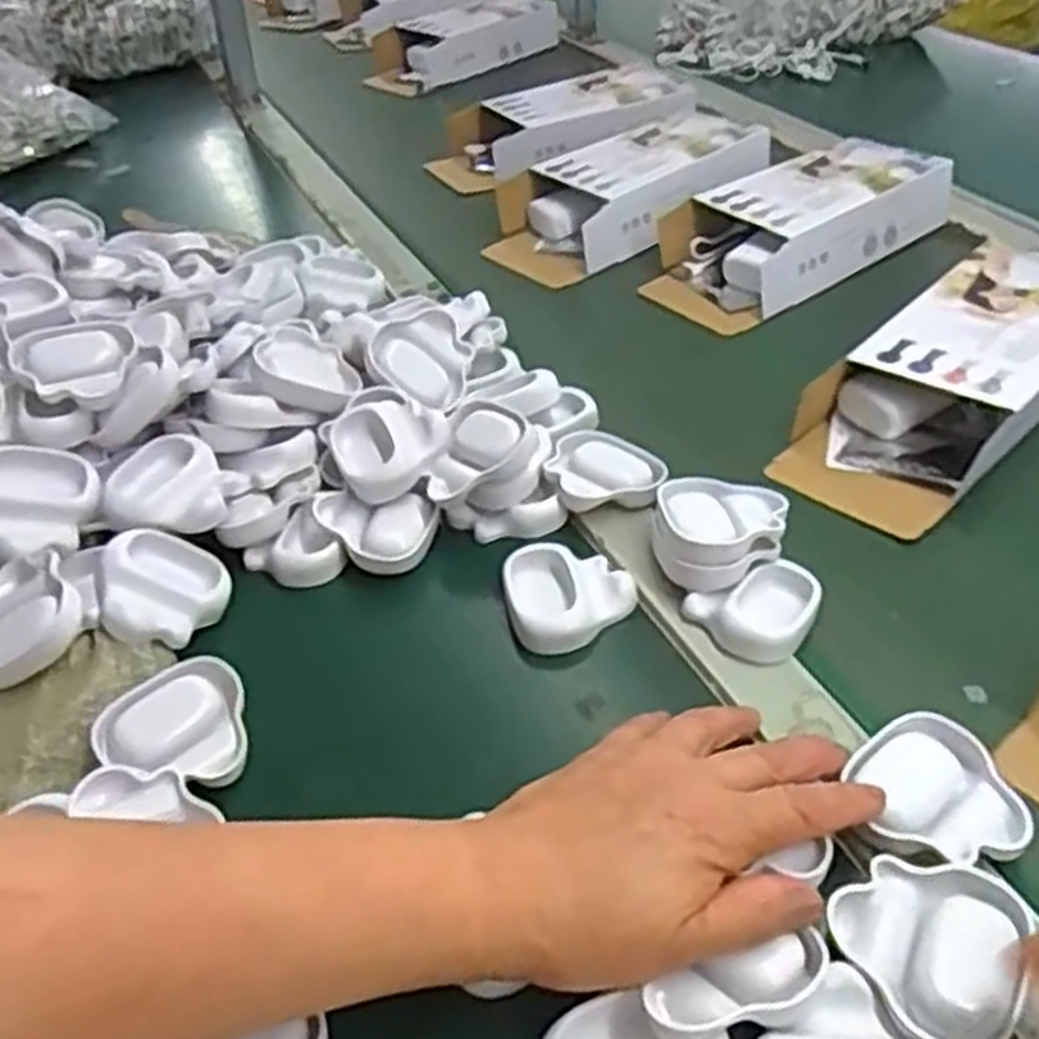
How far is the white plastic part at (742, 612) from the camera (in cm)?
47.7
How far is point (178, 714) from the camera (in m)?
0.436
